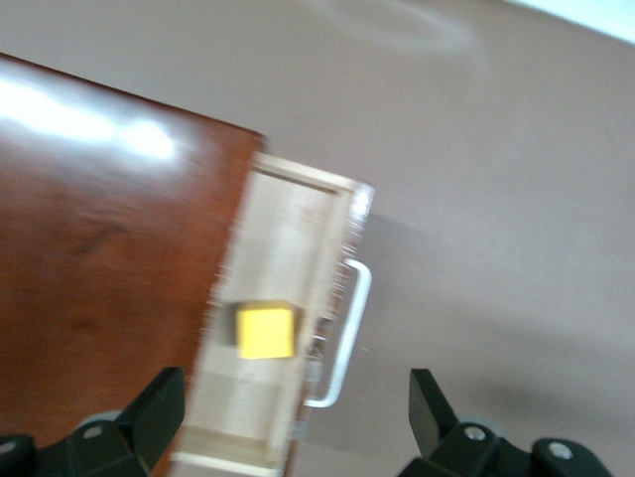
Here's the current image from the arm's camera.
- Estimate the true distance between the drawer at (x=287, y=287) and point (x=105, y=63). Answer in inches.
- 16.0 in
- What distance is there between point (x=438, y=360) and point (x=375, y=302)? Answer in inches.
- 5.2 in
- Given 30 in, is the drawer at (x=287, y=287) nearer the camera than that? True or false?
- True
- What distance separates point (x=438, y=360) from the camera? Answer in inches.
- 22.9 in
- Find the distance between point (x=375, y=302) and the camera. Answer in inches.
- 22.5 in
